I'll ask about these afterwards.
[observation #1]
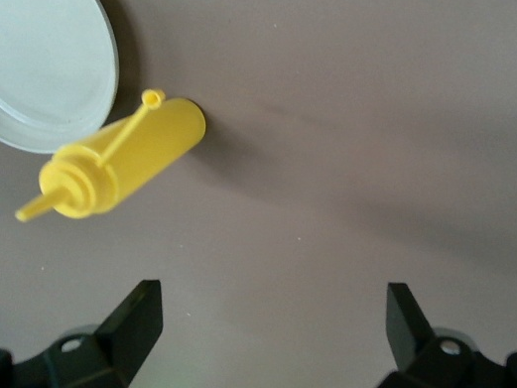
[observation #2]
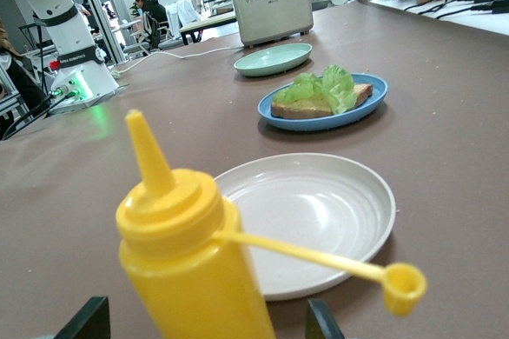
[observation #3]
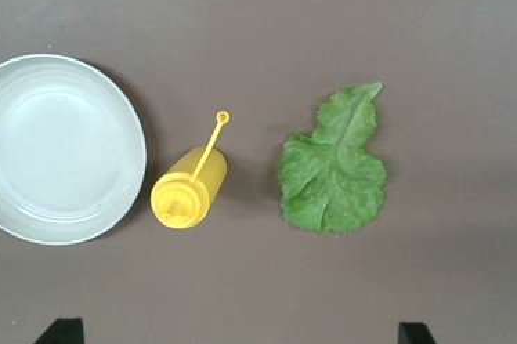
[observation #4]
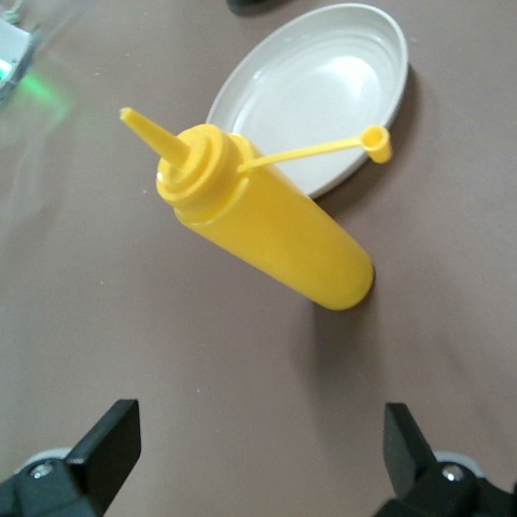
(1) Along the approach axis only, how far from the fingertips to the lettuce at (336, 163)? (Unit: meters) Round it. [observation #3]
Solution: around 0.39 m
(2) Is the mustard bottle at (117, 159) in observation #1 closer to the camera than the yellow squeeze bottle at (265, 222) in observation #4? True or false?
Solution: false
